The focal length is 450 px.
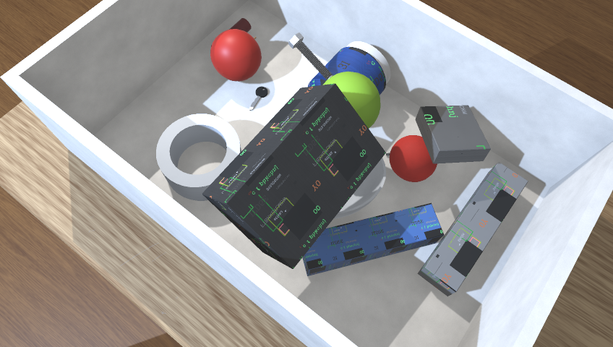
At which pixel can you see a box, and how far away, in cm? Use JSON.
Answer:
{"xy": [373, 238], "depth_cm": 57.1}

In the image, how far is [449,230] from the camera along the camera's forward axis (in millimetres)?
592

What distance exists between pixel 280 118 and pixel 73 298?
1.314 m

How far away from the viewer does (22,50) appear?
188.9cm

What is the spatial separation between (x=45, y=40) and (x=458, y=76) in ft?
6.249

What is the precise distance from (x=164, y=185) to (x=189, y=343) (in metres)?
0.215

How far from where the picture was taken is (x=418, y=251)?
0.607m

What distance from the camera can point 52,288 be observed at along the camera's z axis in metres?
1.490

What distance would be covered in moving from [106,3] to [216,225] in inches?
12.17

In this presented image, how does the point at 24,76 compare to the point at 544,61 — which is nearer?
the point at 24,76

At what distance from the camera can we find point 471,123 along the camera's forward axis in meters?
0.600

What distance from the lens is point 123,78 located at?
25.38 inches

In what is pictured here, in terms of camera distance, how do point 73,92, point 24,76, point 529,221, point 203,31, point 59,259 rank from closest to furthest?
point 24,76, point 73,92, point 529,221, point 203,31, point 59,259

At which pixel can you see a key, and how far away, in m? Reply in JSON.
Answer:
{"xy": [259, 95], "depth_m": 0.701}

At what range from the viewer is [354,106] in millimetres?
535

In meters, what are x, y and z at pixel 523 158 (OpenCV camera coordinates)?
(0.310, -0.021, 0.645)

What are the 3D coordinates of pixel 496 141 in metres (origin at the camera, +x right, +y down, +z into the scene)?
(0.275, -0.047, 0.654)

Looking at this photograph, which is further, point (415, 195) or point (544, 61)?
point (544, 61)

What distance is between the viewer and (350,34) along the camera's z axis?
2.247 feet
